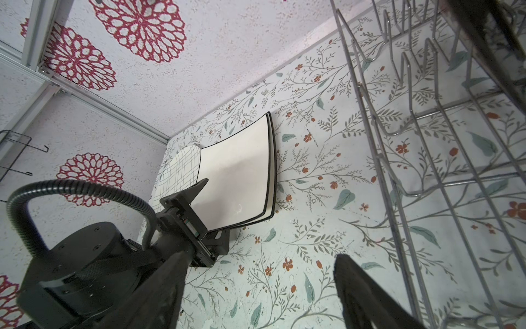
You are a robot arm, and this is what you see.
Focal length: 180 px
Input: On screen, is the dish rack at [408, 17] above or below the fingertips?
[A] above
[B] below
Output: [A] above
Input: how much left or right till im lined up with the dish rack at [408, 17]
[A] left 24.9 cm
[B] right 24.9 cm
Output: [B] right 24.9 cm
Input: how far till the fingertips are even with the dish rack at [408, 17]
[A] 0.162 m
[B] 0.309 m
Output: [B] 0.309 m
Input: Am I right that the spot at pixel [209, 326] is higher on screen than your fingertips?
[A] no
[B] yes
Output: [A] no
